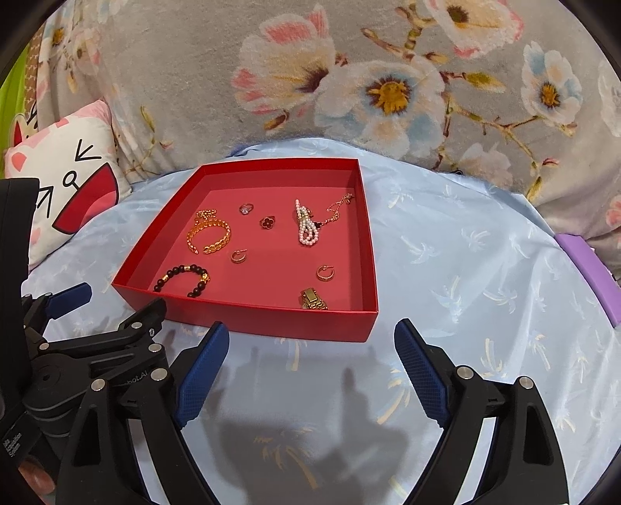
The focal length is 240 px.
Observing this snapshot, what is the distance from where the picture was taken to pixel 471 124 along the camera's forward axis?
0.952 feet

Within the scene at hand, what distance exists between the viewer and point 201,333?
0.632 ft

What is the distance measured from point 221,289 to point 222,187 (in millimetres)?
203

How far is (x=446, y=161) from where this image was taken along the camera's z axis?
1.200 feet

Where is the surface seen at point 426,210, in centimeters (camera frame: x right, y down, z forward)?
(15.6, -6.9, 29.6)

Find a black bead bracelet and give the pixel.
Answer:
[182,277]

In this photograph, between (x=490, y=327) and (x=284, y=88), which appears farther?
(x=284, y=88)

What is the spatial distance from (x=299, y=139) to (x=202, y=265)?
0.891ft

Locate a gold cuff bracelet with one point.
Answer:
[209,235]

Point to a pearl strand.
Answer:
(306, 225)

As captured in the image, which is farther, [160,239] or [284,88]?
[284,88]

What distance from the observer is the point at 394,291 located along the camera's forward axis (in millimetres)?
226

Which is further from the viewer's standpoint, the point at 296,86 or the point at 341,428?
the point at 296,86

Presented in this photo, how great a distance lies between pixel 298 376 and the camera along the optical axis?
16.7 centimetres

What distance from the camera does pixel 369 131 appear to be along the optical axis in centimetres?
35.5

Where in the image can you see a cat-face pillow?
(66, 182)

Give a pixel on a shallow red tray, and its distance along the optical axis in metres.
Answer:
(248,320), 0.174 metres

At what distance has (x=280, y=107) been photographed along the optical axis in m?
0.345

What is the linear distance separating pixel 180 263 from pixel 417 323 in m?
0.262

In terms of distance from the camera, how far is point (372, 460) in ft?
0.374

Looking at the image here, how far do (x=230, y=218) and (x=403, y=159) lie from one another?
311 mm

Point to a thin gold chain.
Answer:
[335,211]

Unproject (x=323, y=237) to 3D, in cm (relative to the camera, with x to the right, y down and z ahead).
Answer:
(1.3, -2.6, 27.5)
